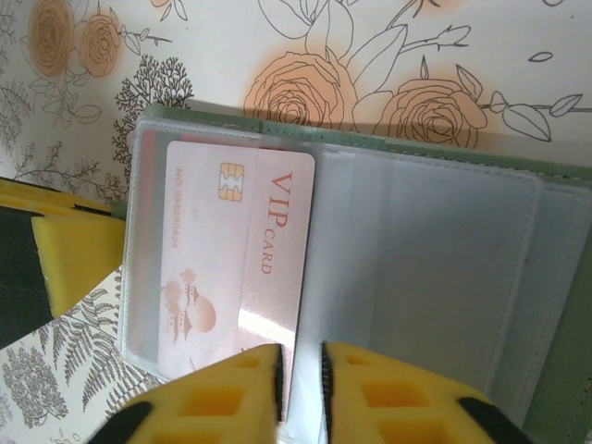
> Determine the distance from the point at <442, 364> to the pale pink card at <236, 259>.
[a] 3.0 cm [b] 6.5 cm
[b] 6.5 cm
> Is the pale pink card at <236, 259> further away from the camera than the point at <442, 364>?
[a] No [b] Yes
[b] Yes
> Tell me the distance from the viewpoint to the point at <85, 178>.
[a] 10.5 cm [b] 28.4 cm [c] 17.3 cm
[c] 17.3 cm
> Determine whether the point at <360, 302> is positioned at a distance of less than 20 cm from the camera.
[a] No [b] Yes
[b] Yes
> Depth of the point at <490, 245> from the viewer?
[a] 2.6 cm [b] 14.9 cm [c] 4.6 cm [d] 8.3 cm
[d] 8.3 cm
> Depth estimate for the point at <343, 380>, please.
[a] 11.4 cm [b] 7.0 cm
[b] 7.0 cm
